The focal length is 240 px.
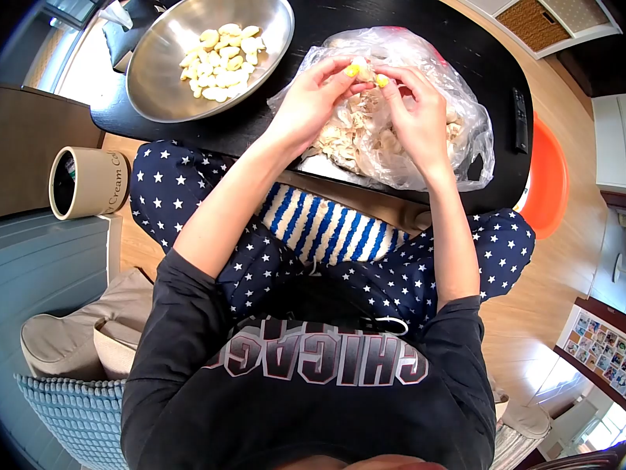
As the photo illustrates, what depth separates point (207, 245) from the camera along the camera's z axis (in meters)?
0.260

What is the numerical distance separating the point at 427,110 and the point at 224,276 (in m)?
0.331

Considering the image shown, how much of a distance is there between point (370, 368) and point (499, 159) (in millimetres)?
438

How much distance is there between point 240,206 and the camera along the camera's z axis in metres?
0.247

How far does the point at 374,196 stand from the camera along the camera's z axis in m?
0.784

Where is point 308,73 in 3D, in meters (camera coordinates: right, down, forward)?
(-0.006, -0.164, 0.205)

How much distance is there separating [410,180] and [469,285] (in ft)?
0.534

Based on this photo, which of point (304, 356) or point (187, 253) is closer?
point (304, 356)

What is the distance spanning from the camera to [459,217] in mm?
243

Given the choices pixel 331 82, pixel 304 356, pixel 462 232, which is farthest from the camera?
pixel 462 232

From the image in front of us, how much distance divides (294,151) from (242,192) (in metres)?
0.067

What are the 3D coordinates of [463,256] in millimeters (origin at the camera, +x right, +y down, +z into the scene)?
(188, 26, 258)

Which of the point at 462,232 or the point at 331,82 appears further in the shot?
the point at 462,232

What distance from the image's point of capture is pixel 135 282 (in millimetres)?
686

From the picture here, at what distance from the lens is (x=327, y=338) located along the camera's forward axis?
0.793 ft

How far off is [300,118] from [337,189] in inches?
21.95

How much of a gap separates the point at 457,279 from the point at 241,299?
0.331 meters

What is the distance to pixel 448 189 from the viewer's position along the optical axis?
0.228 metres

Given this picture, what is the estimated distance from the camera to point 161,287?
0.250 metres

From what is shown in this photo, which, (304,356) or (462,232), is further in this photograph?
(462,232)

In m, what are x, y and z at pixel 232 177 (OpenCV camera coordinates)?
(-0.082, -0.059, 0.231)

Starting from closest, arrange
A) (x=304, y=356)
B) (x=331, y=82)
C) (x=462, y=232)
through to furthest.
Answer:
(x=331, y=82), (x=304, y=356), (x=462, y=232)

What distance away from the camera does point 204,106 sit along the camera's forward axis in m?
0.315
